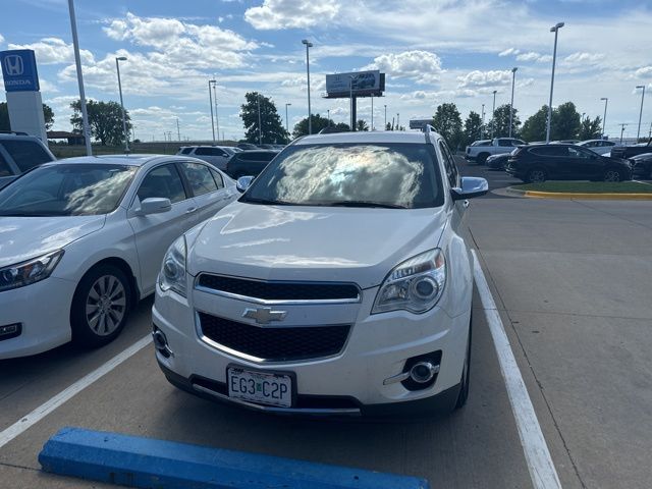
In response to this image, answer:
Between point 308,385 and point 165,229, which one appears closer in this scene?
point 308,385

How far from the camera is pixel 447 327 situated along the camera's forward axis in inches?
103

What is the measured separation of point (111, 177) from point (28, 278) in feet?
5.59

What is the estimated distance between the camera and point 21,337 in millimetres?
3592

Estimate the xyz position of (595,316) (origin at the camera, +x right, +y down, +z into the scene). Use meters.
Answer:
(2.64, 0.70, 4.95)

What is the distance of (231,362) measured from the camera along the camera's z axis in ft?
8.66

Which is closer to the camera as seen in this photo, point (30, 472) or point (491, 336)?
point (30, 472)

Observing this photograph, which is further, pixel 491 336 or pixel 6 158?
pixel 6 158

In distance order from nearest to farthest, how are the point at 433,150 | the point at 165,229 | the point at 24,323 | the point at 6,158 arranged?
1. the point at 24,323
2. the point at 433,150
3. the point at 165,229
4. the point at 6,158

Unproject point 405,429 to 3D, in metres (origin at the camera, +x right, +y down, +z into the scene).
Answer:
(0.49, 1.13, 3.08)

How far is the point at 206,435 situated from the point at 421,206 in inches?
81.4

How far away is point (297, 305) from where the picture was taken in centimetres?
253

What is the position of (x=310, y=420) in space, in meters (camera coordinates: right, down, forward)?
(-0.08, 0.91, 2.63)

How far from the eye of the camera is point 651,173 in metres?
21.1

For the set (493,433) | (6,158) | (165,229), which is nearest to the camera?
(493,433)

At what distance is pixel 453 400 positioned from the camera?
2717mm

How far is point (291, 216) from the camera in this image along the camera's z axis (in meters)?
3.45

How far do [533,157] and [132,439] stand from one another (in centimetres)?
1953

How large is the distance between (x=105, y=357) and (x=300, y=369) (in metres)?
2.29

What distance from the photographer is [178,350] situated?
2838mm

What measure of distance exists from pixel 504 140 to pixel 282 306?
33973mm

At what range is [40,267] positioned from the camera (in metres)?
3.65

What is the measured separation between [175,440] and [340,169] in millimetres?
2343
